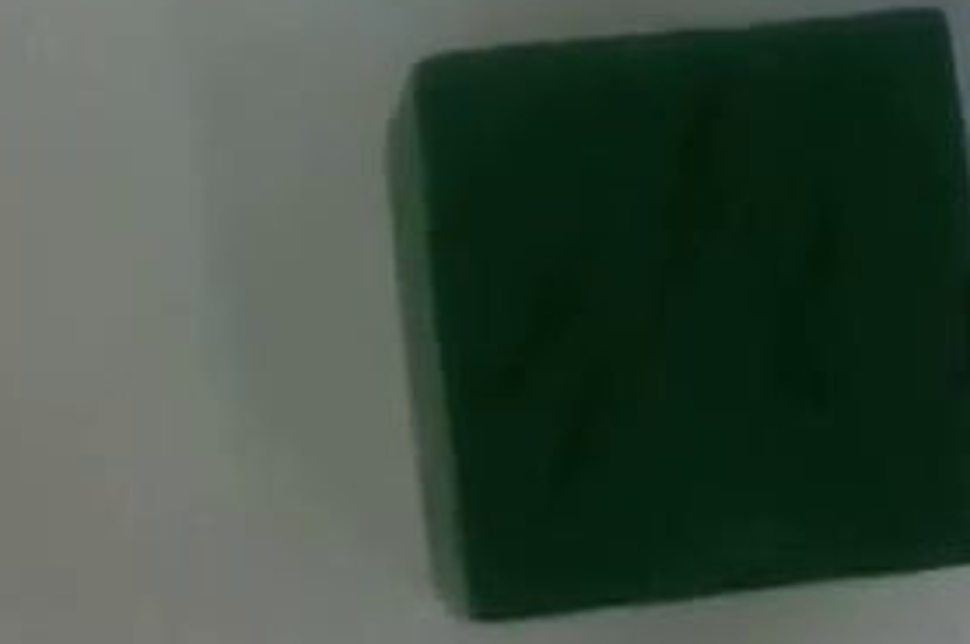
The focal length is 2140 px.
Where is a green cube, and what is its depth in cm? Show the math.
Position in the image: (691, 274)
Edge pixels: (661, 38), (730, 590)
Apparent span = sqrt((730 - 661)^2 + (590 - 38)^2) = 556 px
True span: about 4.9 cm
Depth = focal length * true span / apparent span = 2140 * 4.9 / 556 = 18.9 cm
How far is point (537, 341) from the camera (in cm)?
18.8
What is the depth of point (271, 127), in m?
0.237
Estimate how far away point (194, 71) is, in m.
0.237
